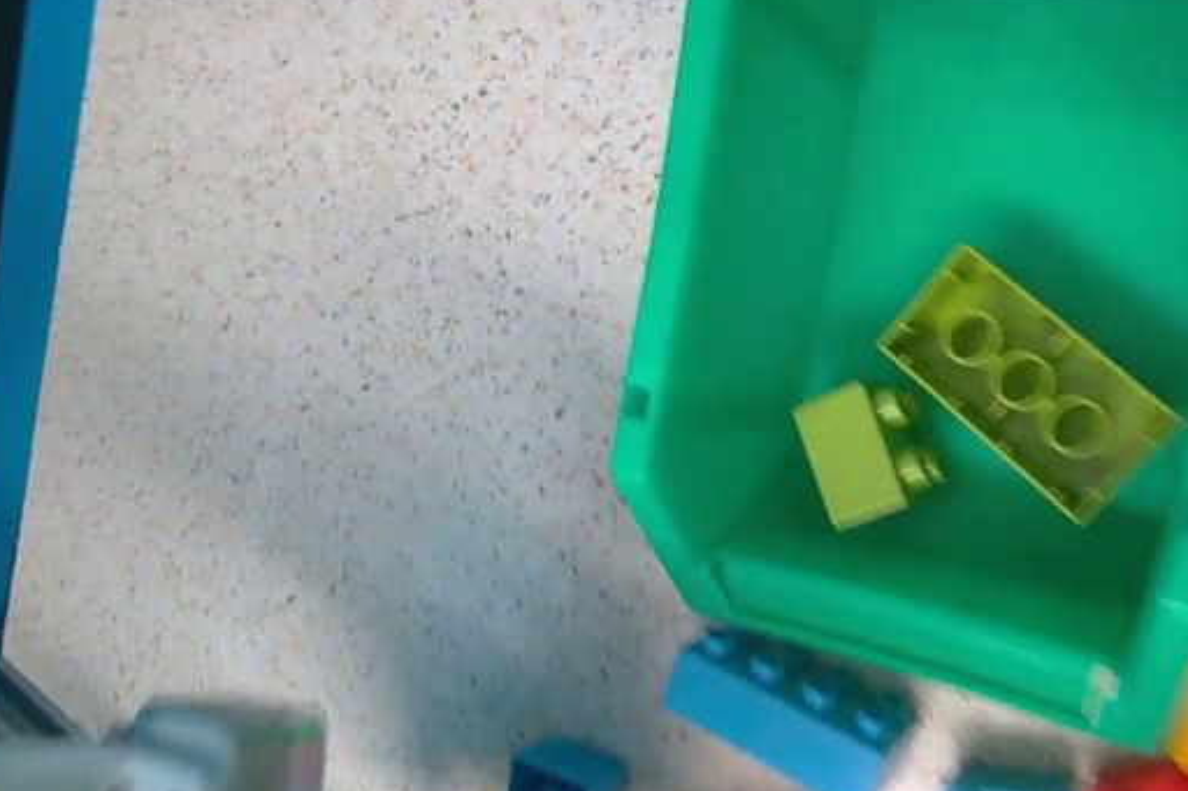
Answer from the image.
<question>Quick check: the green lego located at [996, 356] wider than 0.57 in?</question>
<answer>Yes.</answer>
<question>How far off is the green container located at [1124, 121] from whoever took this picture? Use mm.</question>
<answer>Roughly 215 mm from the viewpoint.</answer>
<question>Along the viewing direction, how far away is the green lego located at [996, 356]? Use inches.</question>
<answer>8.5 in, roughly.</answer>
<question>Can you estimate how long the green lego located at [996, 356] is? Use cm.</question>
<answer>It measures roughly 6.5 cm.</answer>
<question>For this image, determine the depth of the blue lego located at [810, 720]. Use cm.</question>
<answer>I'd estimate 23.3 cm.</answer>
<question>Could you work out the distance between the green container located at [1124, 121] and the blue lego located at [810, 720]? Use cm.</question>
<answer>Somewhere around 16.5 cm.</answer>
